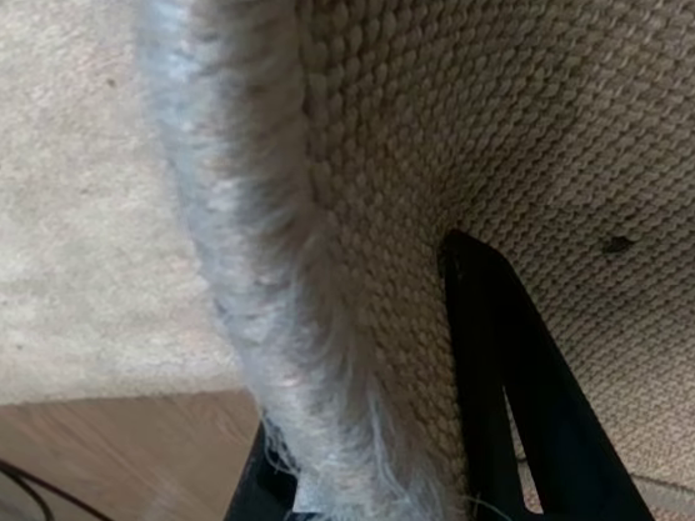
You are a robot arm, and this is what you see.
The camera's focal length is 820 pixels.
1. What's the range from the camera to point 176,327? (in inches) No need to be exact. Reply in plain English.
The z-distance from the camera to point 176,327 is 20 in.
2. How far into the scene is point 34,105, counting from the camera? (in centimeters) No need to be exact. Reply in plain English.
The camera is separated from point 34,105 by 40 cm.
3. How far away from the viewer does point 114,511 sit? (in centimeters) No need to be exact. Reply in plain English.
Point 114,511 appears at a camera distance of 78 cm.
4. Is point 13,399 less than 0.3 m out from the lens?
nope
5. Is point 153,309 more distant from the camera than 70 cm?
nope
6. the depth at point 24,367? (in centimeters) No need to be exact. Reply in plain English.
In this image, the depth of point 24,367 is roughly 60 cm.
